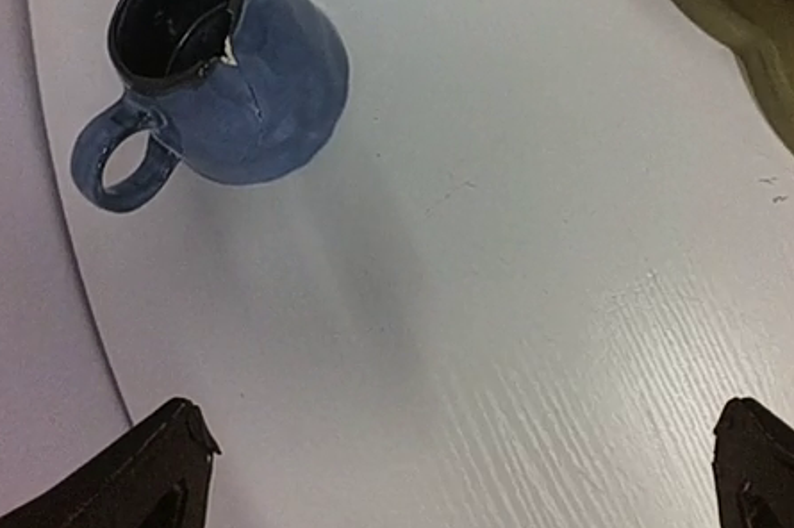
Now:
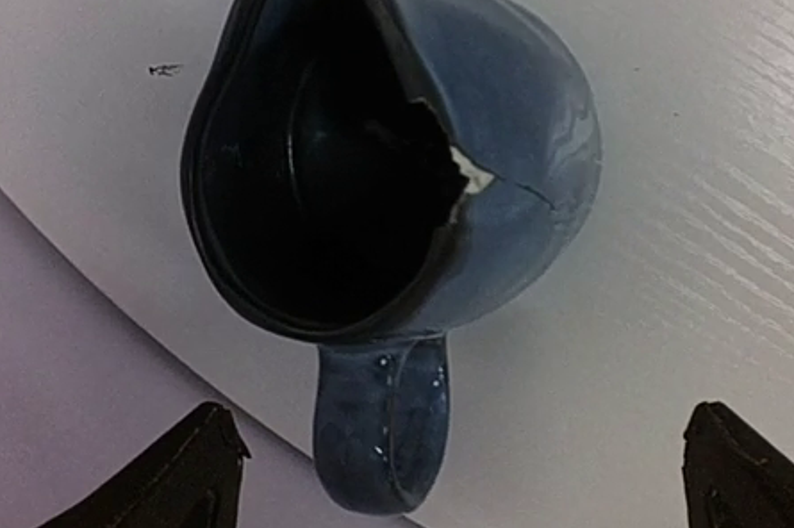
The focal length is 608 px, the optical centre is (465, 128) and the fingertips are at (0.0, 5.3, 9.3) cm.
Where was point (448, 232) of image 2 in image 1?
[201, 64]
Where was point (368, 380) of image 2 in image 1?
[131, 116]
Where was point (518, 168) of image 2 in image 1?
[251, 75]
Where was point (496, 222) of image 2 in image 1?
[225, 85]
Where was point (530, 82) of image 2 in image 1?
[291, 54]
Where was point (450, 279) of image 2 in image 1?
[188, 88]
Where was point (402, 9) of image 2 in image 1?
out of view
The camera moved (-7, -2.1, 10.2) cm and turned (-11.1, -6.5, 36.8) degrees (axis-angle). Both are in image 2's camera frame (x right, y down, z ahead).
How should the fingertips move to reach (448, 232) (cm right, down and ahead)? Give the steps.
Same point in image 1: (201, 64)
Lens distortion: too large to triangulate
Depth ~ 8.9 cm
Right of the camera = (x - centre x) * depth / focal length = (448 - 465) * 8.9 / 608 = -0.2 cm
Down from the camera = (y - centre y) * depth / focal length = (232 - 128) * 8.9 / 608 = 1.5 cm
From the fingertips = (right, down, depth) - fingertips = (-0.2, 1.5, 8.9) - (0.0, 5.3, 9.3) = (-0.2, -3.8, -0.4) cm
Would closing now pinch that exact spot? no
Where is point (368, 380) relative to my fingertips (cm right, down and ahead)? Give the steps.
Same point in image 1: (131, 116)
Lens distortion: too large to triangulate
Depth ~ 10.2 cm
Right of the camera ~ -1.8 cm
Down from the camera ~ 4.6 cm
From the fingertips = (right, down, depth) - fingertips = (-1.8, 4.6, 10.2) - (0.0, 5.3, 9.3) = (-1.8, -0.7, 0.9) cm
Would closing now pinch that exact spot? maybe
